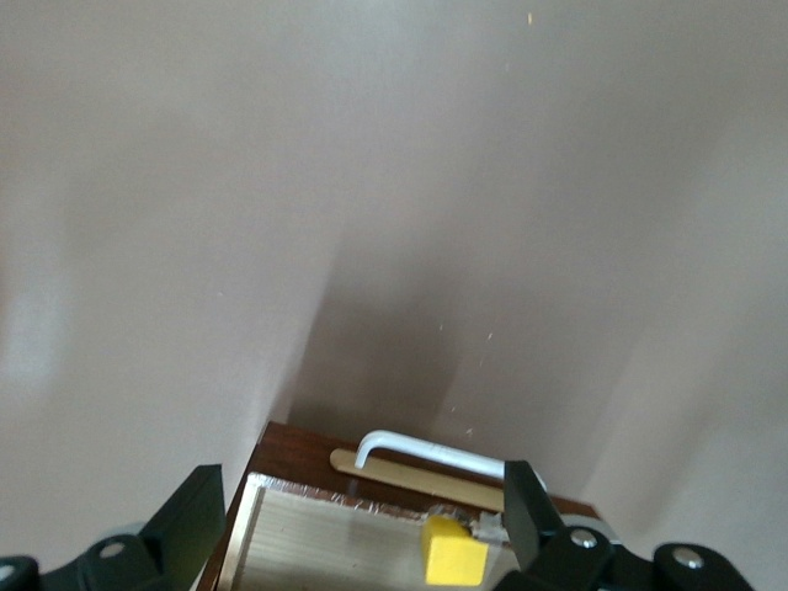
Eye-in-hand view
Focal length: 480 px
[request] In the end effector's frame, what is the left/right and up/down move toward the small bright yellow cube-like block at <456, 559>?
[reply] Right by 2.4 in and down by 7.3 in.
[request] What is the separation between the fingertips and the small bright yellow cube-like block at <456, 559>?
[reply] ~11.3 in.
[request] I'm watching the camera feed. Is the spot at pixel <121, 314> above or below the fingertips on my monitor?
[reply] Above.
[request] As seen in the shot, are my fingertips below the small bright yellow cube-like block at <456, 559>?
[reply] No.
